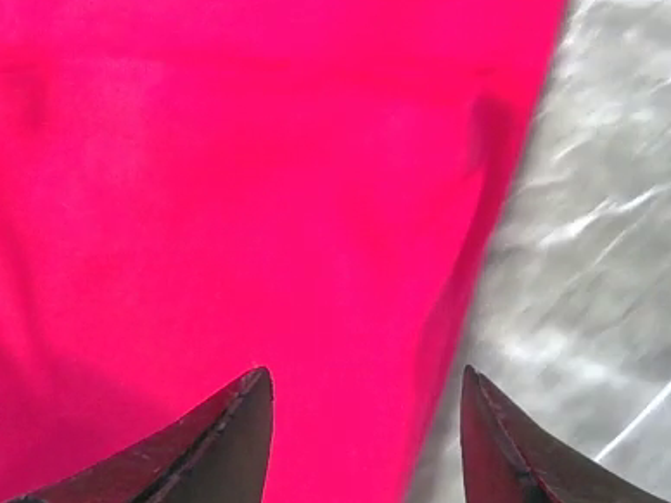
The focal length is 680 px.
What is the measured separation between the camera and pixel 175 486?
0.280 feet

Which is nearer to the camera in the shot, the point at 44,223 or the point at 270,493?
the point at 270,493

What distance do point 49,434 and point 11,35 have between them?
6.62 inches

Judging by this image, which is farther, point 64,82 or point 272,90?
point 64,82

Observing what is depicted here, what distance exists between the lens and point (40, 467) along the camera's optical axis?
0.301 metres

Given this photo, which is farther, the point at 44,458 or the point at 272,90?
the point at 44,458

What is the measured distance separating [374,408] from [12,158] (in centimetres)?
18.4

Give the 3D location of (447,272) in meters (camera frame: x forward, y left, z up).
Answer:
(0.233, -0.039, -0.007)

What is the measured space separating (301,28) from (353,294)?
9.5 cm

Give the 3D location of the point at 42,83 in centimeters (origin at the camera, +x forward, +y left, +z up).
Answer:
(28.8, 11.7, 6.7)

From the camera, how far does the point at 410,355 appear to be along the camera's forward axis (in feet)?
0.789

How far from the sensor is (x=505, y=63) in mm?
222

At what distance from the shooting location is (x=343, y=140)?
0.793 ft

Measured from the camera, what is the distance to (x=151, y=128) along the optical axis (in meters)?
0.269

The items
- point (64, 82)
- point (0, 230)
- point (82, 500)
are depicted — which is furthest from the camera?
point (0, 230)

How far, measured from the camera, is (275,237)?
25.6cm

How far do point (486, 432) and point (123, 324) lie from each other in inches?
8.37

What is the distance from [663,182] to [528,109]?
0.049 metres

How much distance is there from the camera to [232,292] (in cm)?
26.5

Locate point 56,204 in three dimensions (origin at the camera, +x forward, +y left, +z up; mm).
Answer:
(291, 115, 19)

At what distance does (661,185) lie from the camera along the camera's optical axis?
212 millimetres

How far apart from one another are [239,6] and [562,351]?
167 millimetres

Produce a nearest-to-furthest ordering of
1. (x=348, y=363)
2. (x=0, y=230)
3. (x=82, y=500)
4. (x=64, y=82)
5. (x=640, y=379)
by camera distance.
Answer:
(x=82, y=500), (x=640, y=379), (x=348, y=363), (x=64, y=82), (x=0, y=230)
